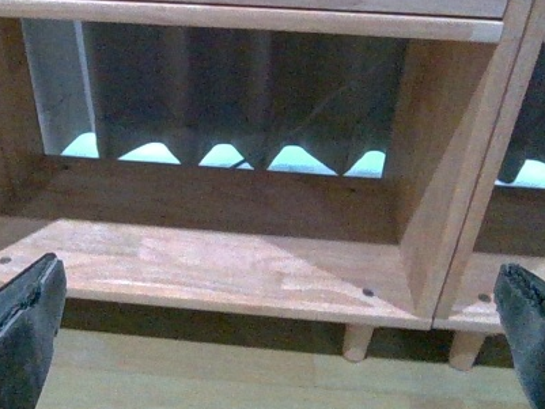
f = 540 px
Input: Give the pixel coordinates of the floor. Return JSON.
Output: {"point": [205, 404]}
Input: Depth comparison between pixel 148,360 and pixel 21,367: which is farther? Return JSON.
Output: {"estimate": "pixel 148,360"}
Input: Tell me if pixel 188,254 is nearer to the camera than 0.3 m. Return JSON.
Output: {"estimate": false}
